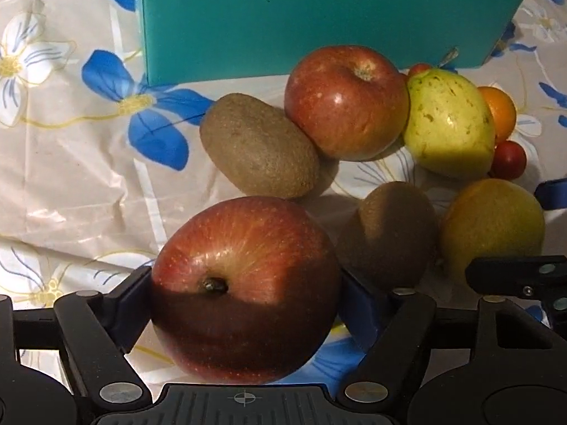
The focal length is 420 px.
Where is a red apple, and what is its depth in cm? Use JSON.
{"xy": [246, 280], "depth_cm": 11.4}
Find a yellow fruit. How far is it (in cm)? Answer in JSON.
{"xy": [493, 217], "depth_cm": 17.7}
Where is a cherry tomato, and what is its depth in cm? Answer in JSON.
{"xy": [508, 164], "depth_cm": 23.9}
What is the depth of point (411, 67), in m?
0.294
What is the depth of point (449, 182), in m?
0.241
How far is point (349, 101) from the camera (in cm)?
19.8
